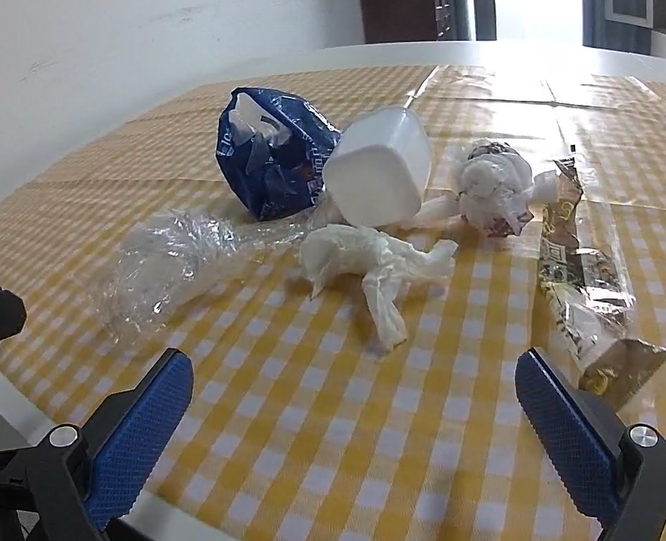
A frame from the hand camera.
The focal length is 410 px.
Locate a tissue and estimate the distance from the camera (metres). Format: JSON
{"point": [373, 261], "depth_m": 0.205}
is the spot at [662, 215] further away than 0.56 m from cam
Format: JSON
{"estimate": false}
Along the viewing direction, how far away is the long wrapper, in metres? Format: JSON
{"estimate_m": 0.196}
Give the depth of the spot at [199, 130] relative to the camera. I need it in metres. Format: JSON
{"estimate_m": 0.556}
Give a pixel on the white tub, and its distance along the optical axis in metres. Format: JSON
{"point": [376, 174], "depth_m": 0.239}
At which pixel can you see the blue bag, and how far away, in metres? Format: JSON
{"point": [266, 165], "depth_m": 0.301}
